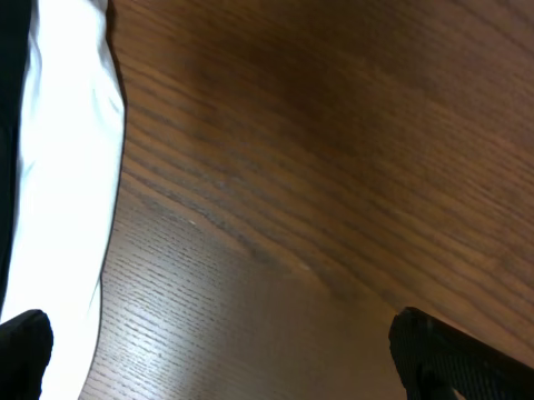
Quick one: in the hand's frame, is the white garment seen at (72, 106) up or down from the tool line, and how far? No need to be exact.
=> The up/down move of the end effector in its own frame that lines it up with the white garment seen at (72, 106) is 3 cm up.
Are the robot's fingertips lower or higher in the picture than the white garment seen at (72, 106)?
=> In the picture, the robot's fingertips appear lower than the white garment seen at (72, 106).
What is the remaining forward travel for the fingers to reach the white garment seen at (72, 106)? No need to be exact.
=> 15 cm.
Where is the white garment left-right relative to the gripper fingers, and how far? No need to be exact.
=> 9 cm left to line up with the white garment.
